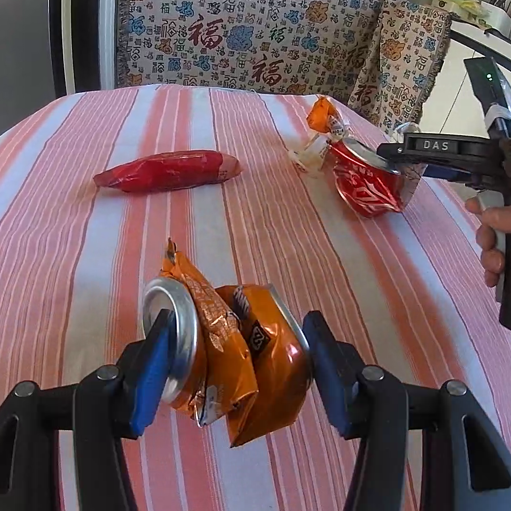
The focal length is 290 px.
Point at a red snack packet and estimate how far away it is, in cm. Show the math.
Position in the image: (168, 172)
Endpoints: (165, 152), (169, 191)
Size in the image = √((169 − 165)² + (191 − 152)²) = 39 px
Actual size ≈ 3.4 cm
Distance = focal length × actual size / size in the image = 290 × 3.4 / 39 = 25.3 cm
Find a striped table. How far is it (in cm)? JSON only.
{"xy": [53, 241], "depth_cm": 19.8}
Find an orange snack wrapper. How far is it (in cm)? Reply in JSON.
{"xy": [218, 313], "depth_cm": 10.7}
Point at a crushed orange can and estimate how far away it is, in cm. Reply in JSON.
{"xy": [273, 366], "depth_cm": 9.1}
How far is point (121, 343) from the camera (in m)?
0.154
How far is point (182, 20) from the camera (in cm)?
78.2
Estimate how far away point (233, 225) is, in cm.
23.4
